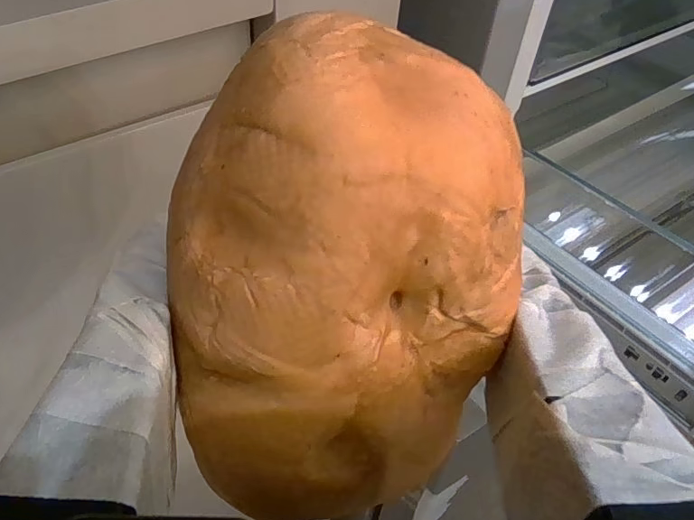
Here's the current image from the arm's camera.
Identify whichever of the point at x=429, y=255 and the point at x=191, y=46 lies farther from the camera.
point at x=191, y=46
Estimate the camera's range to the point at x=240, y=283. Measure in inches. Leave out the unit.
4.1
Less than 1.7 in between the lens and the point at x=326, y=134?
No
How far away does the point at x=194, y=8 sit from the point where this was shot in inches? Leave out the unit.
8.4
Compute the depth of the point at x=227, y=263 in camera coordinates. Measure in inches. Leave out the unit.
4.1
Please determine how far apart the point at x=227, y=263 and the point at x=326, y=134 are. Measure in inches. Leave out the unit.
1.1
